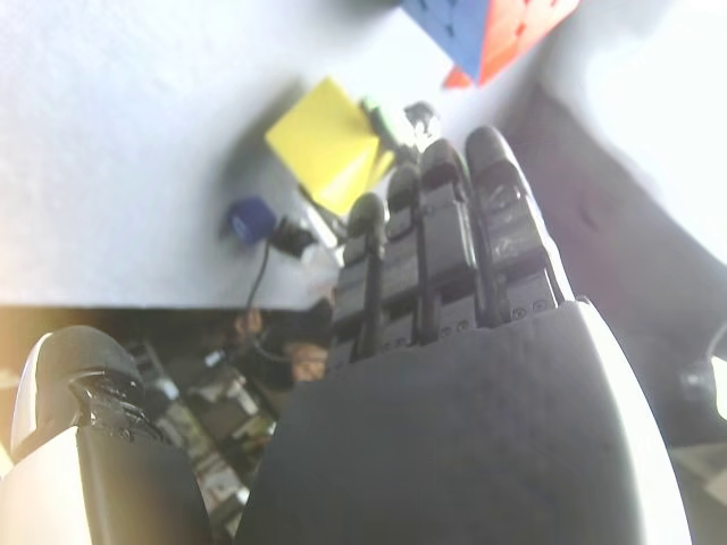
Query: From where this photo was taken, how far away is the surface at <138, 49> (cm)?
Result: 19.9 centimeters
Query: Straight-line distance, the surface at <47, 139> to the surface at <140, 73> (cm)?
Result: 6.2 centimeters
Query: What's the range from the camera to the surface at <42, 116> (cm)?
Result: 19.0 centimeters
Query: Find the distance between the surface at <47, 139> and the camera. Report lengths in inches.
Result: 7.9 inches
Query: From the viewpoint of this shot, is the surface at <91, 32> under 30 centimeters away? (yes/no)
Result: yes
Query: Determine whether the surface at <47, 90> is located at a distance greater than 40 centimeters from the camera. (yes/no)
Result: no
